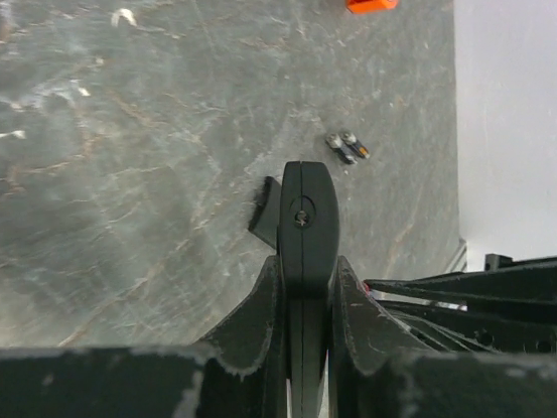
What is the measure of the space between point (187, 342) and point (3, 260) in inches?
4.07

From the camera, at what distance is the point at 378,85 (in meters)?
0.419

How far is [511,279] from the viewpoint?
22.7cm

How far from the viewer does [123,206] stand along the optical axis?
202 mm

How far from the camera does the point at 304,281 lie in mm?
100

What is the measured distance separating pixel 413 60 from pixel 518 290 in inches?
13.85

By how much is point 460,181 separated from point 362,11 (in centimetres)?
45.6

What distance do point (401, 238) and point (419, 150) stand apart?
11.9cm

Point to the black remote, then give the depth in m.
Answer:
[309, 203], 0.103 m

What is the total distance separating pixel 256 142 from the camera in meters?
0.274

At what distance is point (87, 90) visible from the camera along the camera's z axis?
0.609ft

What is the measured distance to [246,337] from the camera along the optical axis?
8.2 centimetres

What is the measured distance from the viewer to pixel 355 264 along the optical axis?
0.396 metres

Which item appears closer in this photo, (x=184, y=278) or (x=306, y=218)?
(x=306, y=218)

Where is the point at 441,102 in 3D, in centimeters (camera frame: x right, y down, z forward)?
(23.2, -15.2, 60.0)

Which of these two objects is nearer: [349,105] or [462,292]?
[462,292]

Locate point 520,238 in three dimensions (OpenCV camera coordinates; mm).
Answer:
(410, 50, 703)

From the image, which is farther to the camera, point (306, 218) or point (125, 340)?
point (125, 340)
